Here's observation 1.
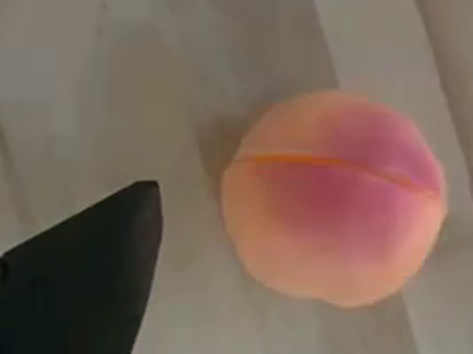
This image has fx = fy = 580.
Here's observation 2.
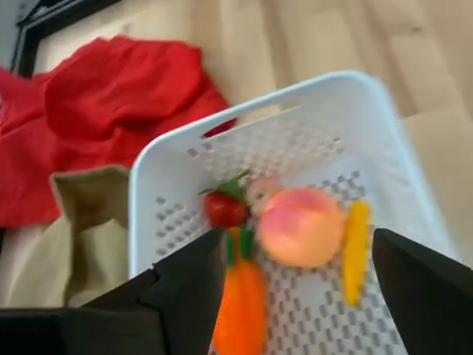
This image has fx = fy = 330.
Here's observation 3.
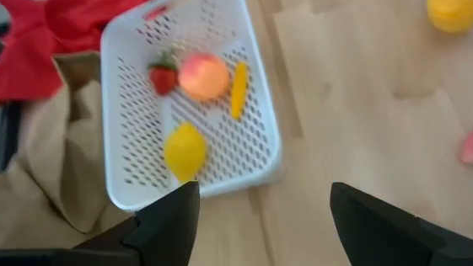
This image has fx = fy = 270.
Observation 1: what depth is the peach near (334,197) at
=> 12.4 centimetres
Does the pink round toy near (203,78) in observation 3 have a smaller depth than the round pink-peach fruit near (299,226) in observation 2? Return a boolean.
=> False
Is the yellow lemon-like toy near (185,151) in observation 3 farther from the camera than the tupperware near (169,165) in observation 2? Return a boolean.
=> True
